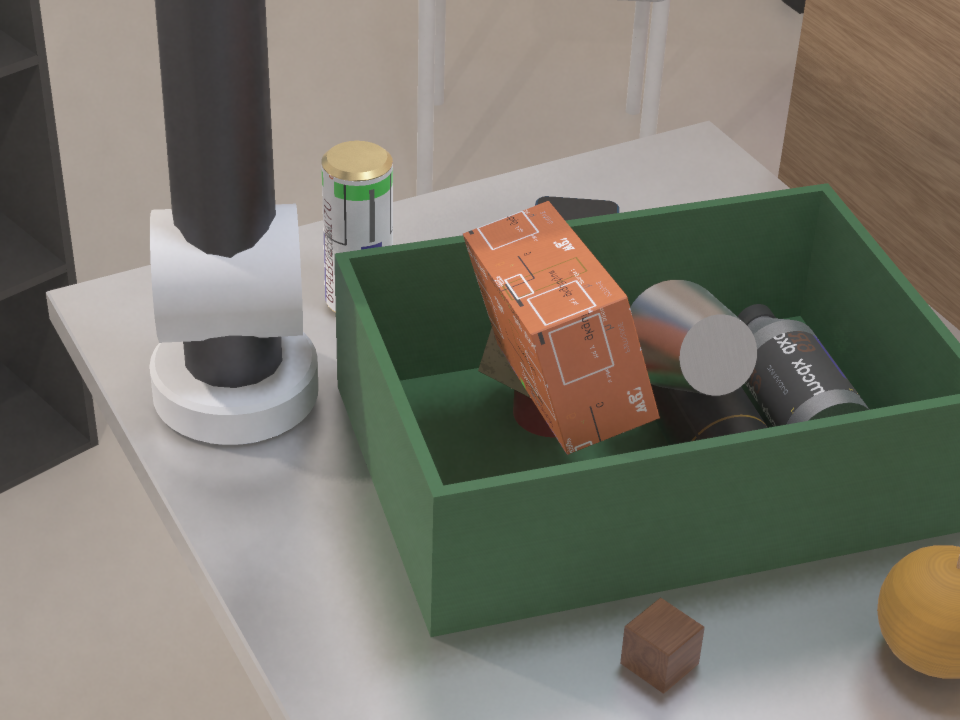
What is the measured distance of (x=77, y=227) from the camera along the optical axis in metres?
3.07

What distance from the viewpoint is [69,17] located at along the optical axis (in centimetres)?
367.1

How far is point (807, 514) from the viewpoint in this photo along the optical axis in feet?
3.80

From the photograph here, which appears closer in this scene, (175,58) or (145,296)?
(175,58)

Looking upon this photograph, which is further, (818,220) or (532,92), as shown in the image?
(532,92)

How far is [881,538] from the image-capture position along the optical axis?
1196mm

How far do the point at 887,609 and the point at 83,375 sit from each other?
629mm

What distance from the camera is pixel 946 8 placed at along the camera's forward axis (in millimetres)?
1463

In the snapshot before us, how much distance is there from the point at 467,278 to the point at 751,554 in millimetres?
288

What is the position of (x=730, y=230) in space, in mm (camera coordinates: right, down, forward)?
(187, -97, 1327)

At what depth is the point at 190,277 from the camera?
3.914ft

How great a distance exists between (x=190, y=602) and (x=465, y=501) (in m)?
1.40

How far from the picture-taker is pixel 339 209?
132.1cm

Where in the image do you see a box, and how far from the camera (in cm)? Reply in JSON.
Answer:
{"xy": [562, 326], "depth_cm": 105.8}

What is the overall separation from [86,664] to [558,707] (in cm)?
134.1

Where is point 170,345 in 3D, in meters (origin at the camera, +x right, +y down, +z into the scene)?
(-0.225, -0.011, 1.295)

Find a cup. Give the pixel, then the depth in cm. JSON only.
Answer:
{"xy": [692, 339], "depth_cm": 113.5}

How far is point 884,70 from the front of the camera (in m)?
1.56

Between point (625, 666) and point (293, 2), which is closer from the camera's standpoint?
point (625, 666)
